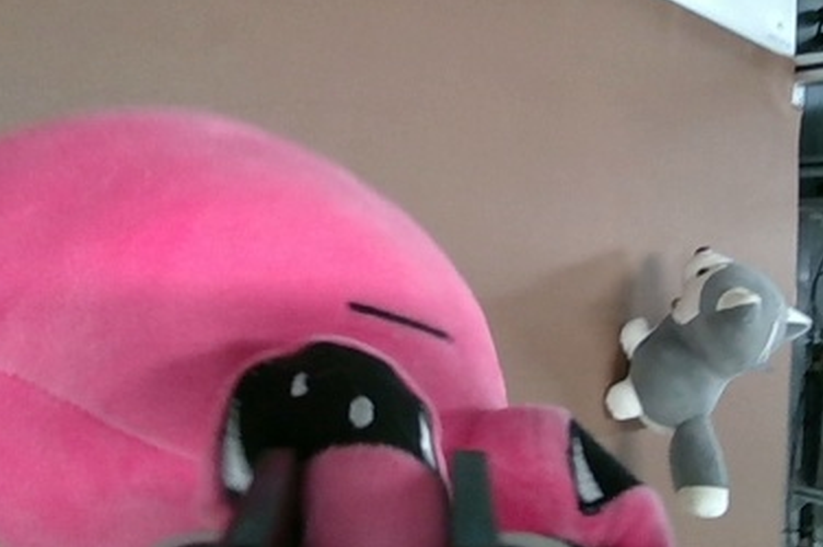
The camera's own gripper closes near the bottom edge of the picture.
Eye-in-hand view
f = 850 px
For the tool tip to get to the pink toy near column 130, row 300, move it 5.5 cm left, 4.0 cm up and 2.5 cm forward.
